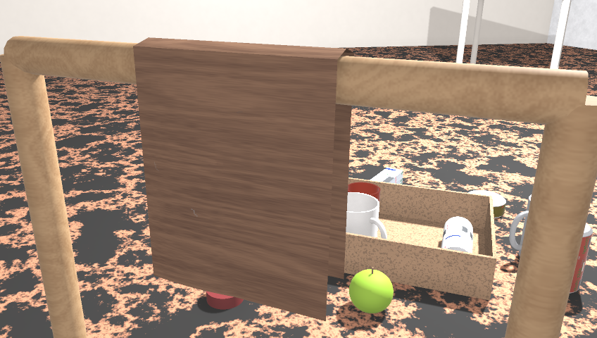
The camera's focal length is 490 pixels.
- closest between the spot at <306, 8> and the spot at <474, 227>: spot at <474, 227>
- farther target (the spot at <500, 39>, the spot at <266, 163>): spot at <500, 39>
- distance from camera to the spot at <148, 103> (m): 0.318
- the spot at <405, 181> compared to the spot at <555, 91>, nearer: spot at <555, 91>
